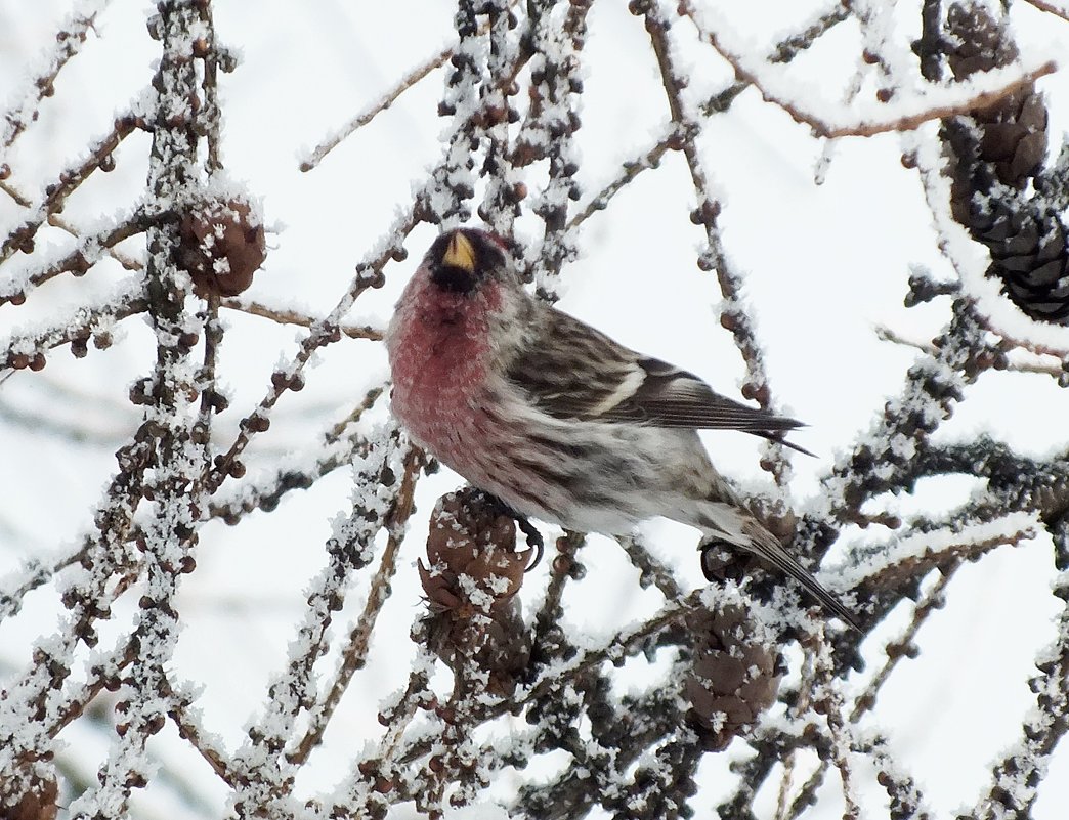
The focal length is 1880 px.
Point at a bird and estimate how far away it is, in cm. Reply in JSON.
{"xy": [563, 407], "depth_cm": 45.9}
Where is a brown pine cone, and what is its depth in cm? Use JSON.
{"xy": [729, 675], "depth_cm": 33.7}
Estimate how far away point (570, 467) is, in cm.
44.8
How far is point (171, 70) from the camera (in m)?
0.280
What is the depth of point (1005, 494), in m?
0.363
